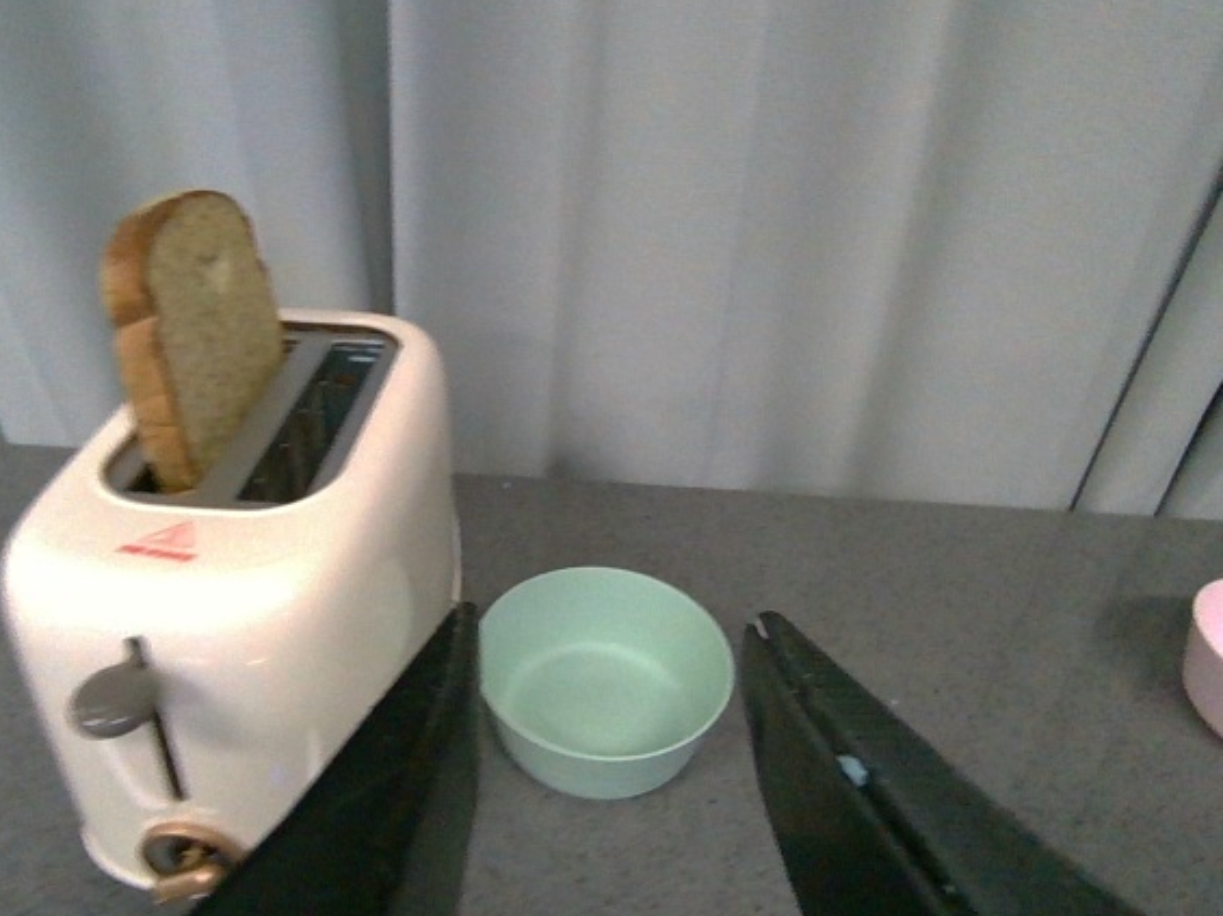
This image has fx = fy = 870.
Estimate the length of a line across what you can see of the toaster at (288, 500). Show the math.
True span: about 22.9 cm
Opposite edges: (62, 778), (424, 335)
Apparent span = sqrt((424 - 62)^2 + (778 - 335)^2) = 572 px
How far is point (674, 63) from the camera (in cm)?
44.9
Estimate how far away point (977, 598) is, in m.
0.519
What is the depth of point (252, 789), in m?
0.288
